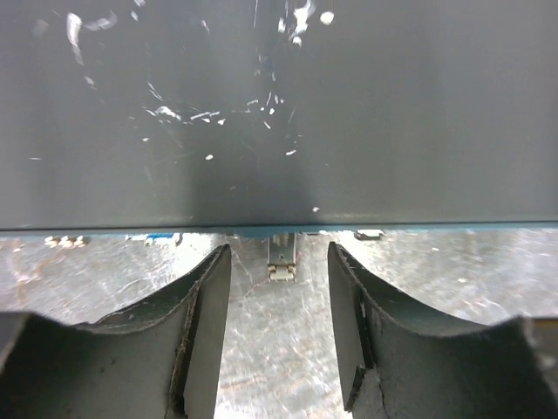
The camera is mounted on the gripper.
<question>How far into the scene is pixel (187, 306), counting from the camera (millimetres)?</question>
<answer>83</answer>
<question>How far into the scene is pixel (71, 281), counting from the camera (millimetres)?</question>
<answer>175</answer>
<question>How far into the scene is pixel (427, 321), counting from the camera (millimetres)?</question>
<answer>70</answer>
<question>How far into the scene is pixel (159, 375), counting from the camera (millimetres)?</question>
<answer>62</answer>
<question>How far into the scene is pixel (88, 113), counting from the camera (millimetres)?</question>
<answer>125</answer>
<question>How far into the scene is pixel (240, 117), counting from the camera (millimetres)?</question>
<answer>130</answer>
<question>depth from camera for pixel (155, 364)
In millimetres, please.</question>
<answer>60</answer>
